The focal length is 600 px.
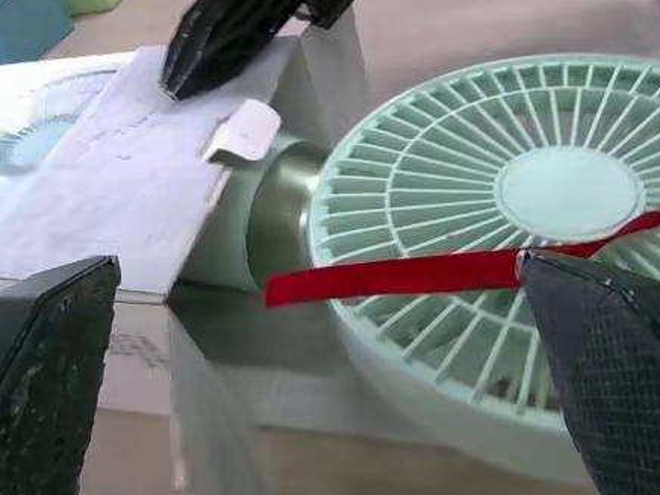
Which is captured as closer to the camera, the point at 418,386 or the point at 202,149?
the point at 418,386

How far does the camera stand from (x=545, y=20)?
0.378 meters

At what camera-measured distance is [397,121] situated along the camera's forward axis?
20.0 cm

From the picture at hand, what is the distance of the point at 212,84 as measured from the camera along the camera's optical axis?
0.771ft

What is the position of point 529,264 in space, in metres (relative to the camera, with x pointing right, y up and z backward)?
(0.034, -0.003, -0.104)

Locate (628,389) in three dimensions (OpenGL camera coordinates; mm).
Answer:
(36, -17, -74)

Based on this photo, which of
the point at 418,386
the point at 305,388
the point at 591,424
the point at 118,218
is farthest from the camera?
the point at 305,388

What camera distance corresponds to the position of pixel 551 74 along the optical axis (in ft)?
0.676

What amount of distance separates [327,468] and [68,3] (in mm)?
569

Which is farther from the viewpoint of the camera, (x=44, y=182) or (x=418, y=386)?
(x=44, y=182)

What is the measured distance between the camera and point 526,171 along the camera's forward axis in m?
0.181

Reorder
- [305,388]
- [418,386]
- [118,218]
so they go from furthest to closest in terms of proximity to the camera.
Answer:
[305,388] > [118,218] > [418,386]

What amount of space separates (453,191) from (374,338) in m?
0.058

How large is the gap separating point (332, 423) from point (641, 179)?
0.125 meters

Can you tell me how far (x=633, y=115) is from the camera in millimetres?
187

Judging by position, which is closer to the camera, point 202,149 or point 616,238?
point 616,238

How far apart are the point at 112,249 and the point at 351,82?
7.20 inches

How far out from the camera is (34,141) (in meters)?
0.246

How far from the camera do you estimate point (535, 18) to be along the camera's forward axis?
1.253 ft

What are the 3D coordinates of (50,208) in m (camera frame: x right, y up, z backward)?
(-0.098, 0.014, -0.204)

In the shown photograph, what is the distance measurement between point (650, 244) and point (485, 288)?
0.150 feet

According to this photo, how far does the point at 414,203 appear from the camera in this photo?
0.586 feet

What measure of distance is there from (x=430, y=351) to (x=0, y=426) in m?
0.102
